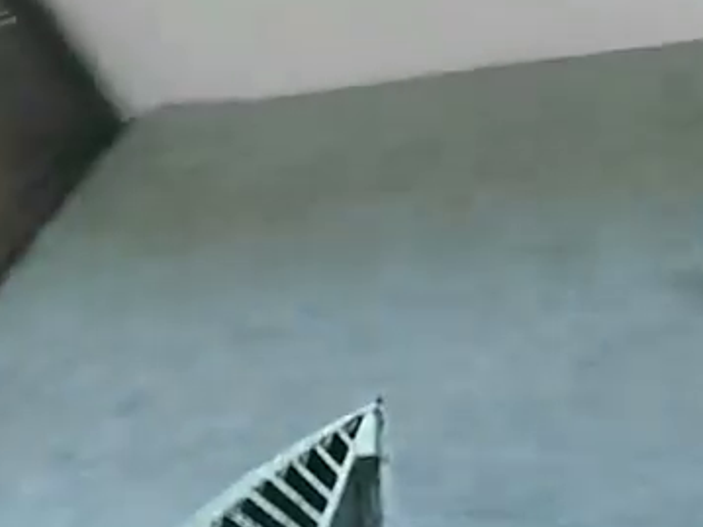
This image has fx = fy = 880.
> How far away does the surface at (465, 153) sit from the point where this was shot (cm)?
Approx. 45 cm.
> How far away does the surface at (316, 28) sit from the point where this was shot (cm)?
Approx. 55 cm.
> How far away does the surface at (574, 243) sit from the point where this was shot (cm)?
Approx. 37 cm.
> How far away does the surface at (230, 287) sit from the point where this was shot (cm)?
Approx. 45 cm.
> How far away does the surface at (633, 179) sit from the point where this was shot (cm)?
Approx. 39 cm.
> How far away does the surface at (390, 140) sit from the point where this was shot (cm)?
Approx. 49 cm.
